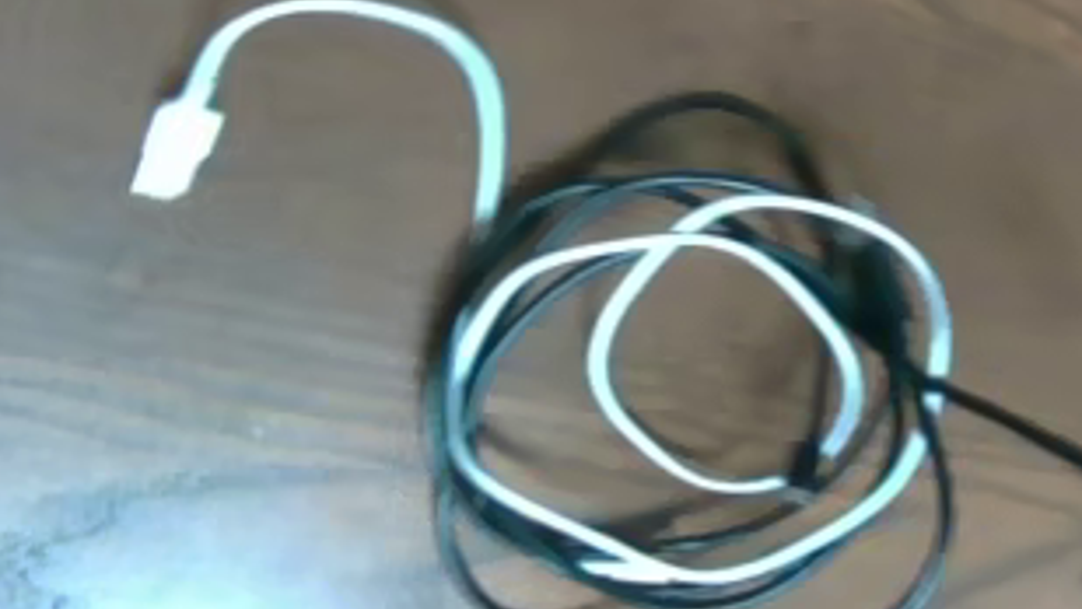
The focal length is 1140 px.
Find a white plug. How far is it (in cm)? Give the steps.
Pixel: (187, 124)
Opposite edges: (160, 199), (192, 102)
Span in the image = √((192 - 160)² + (199 - 102)²) = 102 px
Actual span ≈ 2.8 cm
Depth = focal length · actual span / span in the image = 1140 · 2.8 / 102 = 31.3 cm
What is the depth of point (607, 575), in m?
0.379
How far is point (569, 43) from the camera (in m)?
0.358
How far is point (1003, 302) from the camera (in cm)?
43.9
